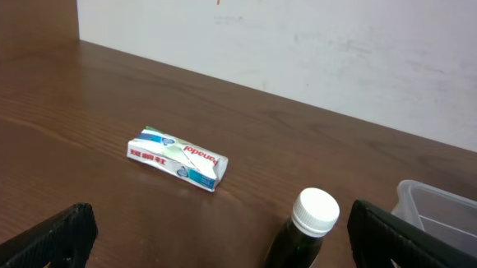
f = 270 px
**Question:** Tell me the distance from the viewpoint to the white cap at (306, 231). (in meters) Answer in a sentence.
**Answer:** The camera sees the white cap at (306, 231) at a depth of 0.184 m.

**Question:** What's the distance from my viewpoint to the packet at (178, 158) in meters? Answer in a sentence.
**Answer:** The distance from the camera to the packet at (178, 158) comes out to 0.324 m.

**Question:** Length of the packet at (178, 158) in meters? Answer in a sentence.
**Answer:** The length of the packet at (178, 158) is about 0.125 m.

